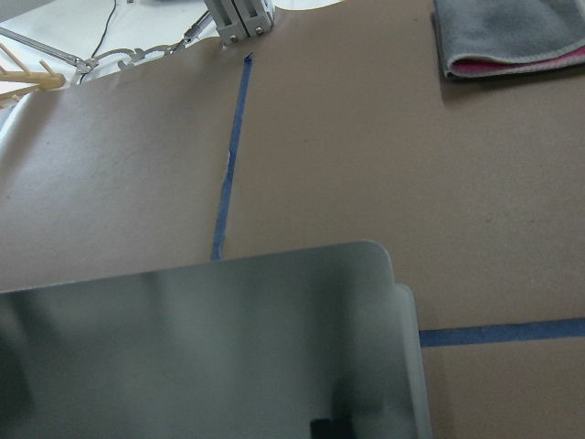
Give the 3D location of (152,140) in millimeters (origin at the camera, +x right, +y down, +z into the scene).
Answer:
(-155, -85, 465)

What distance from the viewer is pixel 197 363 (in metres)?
0.28

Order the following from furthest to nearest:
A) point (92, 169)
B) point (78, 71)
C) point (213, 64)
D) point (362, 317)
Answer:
point (78, 71) > point (213, 64) > point (92, 169) > point (362, 317)

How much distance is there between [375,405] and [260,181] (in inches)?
8.18

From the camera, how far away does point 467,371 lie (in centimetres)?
23.3

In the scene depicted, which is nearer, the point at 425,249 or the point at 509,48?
the point at 425,249

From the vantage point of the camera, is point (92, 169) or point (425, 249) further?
point (92, 169)

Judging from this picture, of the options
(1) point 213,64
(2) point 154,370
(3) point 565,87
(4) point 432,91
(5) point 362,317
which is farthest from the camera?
(1) point 213,64

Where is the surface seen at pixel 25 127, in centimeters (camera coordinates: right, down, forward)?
(-37.7, -12.7, 59.2)

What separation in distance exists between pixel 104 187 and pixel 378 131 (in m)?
0.29

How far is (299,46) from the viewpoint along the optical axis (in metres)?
0.47

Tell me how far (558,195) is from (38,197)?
1.658 ft

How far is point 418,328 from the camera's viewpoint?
0.836 feet

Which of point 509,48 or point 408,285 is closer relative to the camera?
point 408,285

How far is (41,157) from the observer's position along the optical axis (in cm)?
52.8

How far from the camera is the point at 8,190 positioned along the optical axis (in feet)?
1.68

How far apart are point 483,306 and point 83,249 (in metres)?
0.35

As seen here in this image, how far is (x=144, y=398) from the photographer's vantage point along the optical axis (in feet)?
0.93

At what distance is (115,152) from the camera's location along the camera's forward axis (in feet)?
1.56

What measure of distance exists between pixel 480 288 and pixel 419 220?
63mm

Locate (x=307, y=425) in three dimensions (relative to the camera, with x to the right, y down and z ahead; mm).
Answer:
(8, 117, 238)

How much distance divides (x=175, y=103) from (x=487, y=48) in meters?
0.33

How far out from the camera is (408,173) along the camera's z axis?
32.2cm
